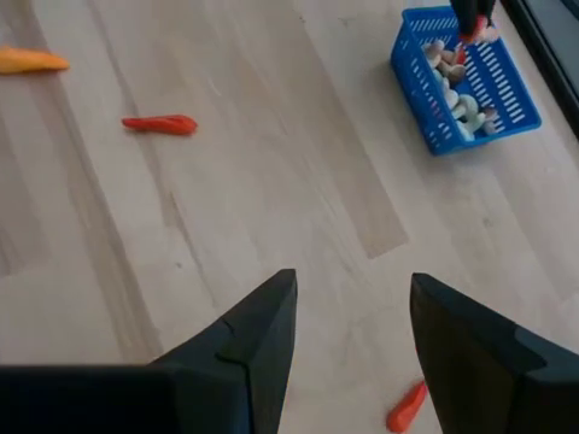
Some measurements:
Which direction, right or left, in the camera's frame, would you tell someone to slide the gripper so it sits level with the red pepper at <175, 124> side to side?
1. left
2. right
1. left

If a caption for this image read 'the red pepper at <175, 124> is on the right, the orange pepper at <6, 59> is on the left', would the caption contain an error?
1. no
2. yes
1. no

